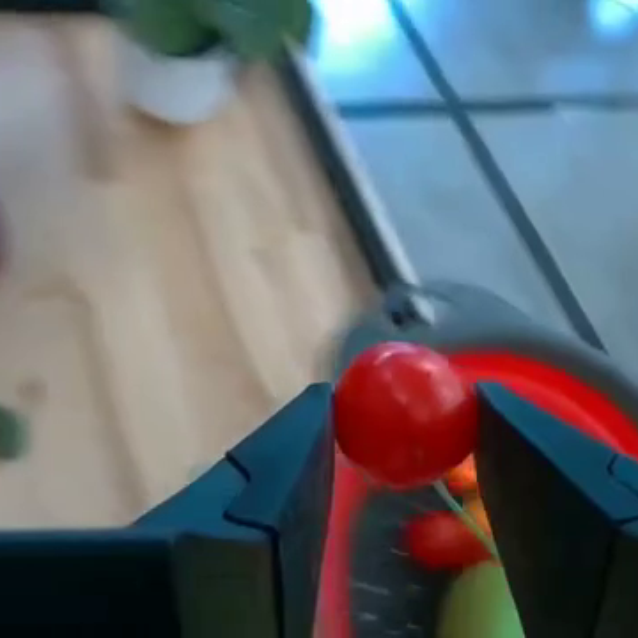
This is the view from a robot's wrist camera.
Give your best guess for how wide the small round red fruit at [404, 401] is.
Answer:
2.4 cm
For the thin green stem at [456, 504] and the small round red fruit at [404, 401], which is farther from the camera?
Answer:
the thin green stem
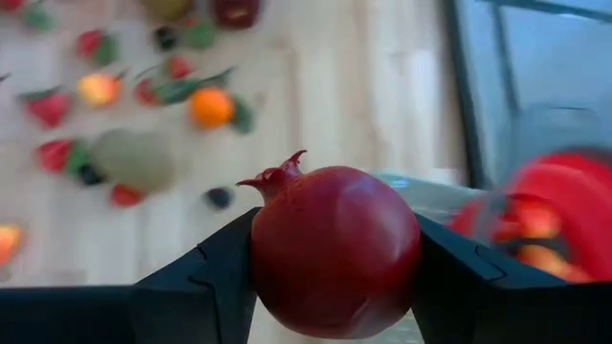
Give your best guess for how wide the round yellow-orange fruit at [211, 104] is.
Answer:
4.4 cm
For the red pomegranate at [337, 234] and the round yellow-orange fruit at [211, 104], which is farther from the camera?
Answer:
the round yellow-orange fruit
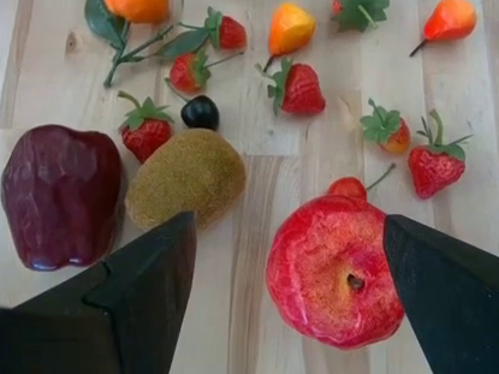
Give your best guess for how wide the brown kiwi at [189, 177] is.
Answer:
6.8 cm
